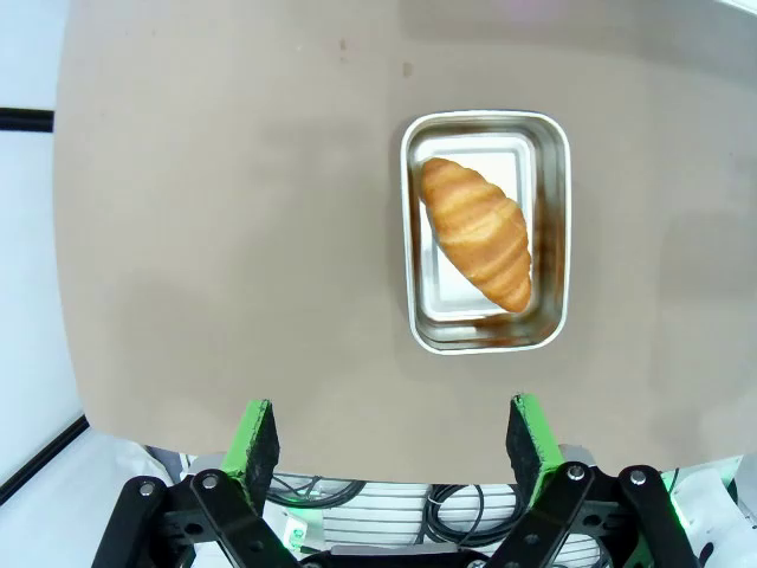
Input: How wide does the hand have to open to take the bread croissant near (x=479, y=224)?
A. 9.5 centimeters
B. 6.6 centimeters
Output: B
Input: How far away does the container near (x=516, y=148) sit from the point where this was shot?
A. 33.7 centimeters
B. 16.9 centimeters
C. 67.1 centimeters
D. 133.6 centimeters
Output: A
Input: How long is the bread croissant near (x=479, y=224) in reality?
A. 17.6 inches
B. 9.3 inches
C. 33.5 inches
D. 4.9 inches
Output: D
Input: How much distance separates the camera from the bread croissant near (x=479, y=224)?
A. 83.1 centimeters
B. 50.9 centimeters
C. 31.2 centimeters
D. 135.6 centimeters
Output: C
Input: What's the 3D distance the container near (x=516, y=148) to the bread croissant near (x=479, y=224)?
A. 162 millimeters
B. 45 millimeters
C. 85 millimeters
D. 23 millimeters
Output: C
